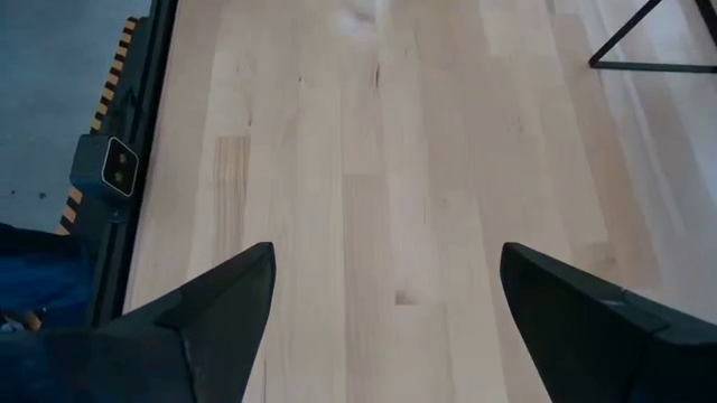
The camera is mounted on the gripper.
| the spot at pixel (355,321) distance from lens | 32.7 cm |
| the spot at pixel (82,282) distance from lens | 31.7 cm |
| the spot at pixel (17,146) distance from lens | 112.4 cm |
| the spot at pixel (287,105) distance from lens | 39.5 cm |
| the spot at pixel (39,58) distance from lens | 124.1 cm |
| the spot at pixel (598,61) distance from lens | 46.7 cm |
